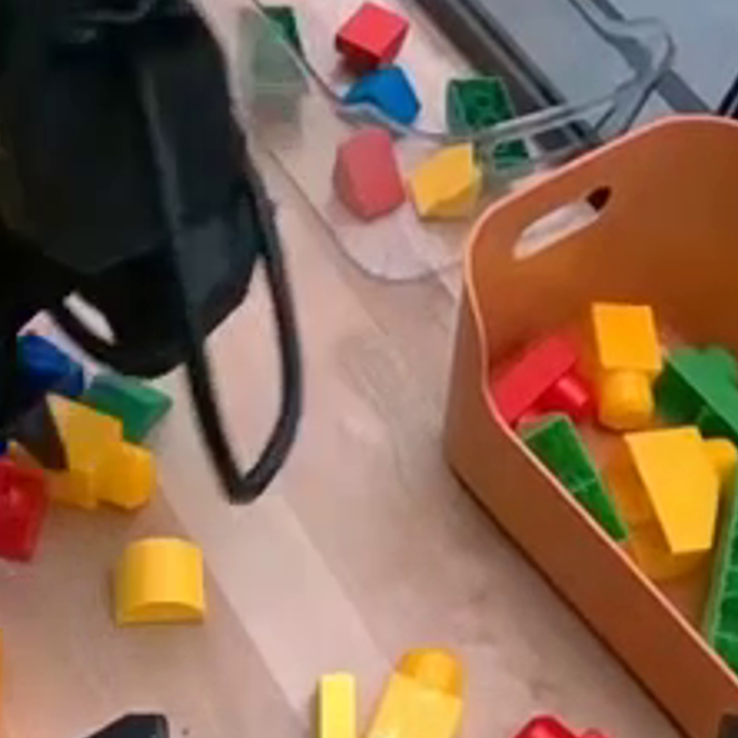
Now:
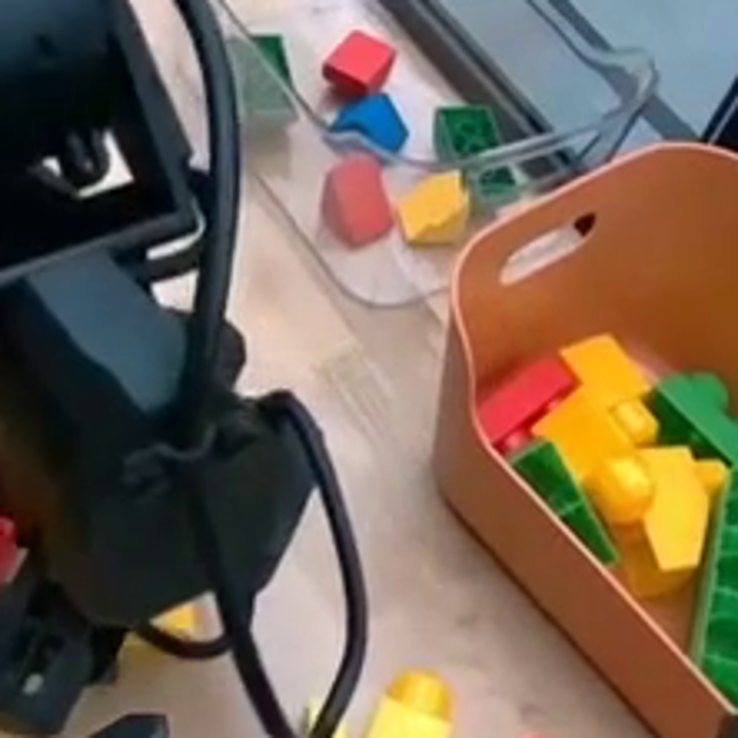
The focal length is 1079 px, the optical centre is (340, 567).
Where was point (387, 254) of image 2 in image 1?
[398, 228]
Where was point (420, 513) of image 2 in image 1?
[431, 490]
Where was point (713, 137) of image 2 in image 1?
[729, 110]
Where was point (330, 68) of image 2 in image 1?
[342, 40]
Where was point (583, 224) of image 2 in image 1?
[597, 198]
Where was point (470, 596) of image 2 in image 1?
[481, 573]
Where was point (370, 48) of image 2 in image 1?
[382, 19]
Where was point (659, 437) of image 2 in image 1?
[670, 414]
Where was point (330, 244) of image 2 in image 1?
[341, 218]
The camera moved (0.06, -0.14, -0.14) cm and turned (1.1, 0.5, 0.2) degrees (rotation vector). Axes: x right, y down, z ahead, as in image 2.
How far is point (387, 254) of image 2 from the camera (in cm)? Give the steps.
In image 1: (398, 228)
Lens distortion: small
Corrected for the turn = (398, 228) rotated by (-1.1, -0.5, -0.2) degrees = (387, 251)
Disparity in y = 251 − 254 = -3 px, too small to triangulate
Estimated depth ≈ 57.9 cm
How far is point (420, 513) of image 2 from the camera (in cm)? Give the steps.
In image 1: (431, 490)
Lens distortion: small
Corrected for the turn = (431, 490) rotated by (-1.1, -0.5, -0.2) degrees = (421, 511)
Disparity in y = 511 − 513 = -2 px, too small to triangulate
Estimated depth ≈ 50.9 cm
